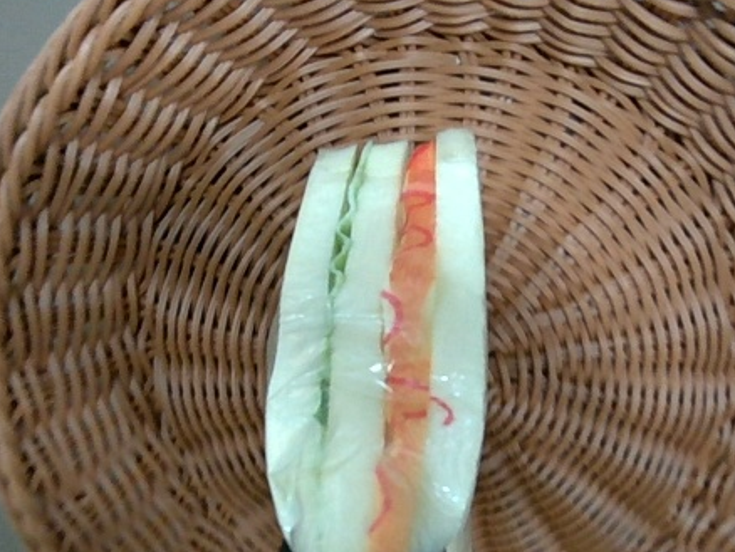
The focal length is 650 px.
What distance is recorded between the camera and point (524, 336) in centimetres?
22.4

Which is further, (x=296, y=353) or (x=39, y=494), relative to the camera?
(x=39, y=494)

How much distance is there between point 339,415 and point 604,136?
0.134 meters

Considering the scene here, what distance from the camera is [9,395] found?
0.214 meters

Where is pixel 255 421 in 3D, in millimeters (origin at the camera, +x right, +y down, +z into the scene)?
(-41, 55, 242)

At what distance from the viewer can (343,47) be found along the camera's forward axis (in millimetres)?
218

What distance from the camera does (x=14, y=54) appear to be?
0.248 m

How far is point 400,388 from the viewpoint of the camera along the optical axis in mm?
142

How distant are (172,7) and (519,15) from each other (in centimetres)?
10.0

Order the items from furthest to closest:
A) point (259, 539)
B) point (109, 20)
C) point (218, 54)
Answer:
point (259, 539)
point (218, 54)
point (109, 20)

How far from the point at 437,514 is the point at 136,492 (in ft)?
0.504

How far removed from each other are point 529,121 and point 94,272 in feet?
0.503

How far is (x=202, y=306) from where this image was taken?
0.789ft

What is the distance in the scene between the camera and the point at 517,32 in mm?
208

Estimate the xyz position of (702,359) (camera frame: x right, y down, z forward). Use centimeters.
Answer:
(11.6, 2.9, 21.5)

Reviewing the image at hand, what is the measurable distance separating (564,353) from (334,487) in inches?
4.78

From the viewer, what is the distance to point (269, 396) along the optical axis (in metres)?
0.148

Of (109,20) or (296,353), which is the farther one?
(109,20)

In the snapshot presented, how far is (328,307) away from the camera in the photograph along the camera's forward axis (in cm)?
15.4

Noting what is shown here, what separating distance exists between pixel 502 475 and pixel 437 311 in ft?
0.364

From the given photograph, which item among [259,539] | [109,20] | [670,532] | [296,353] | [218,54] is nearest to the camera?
[296,353]

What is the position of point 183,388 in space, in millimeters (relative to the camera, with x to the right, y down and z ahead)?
(-68, 42, 246)

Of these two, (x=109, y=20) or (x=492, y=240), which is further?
(x=492, y=240)
